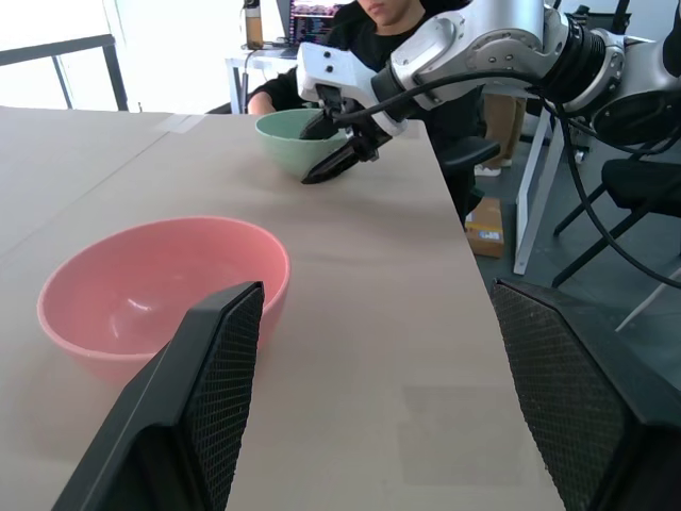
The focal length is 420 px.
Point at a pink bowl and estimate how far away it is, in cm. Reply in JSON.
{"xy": [160, 289], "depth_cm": 30.2}
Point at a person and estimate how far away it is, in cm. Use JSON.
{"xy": [394, 22], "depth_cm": 89.6}
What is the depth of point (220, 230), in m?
0.302
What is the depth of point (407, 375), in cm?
26.2
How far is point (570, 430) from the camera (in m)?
0.070
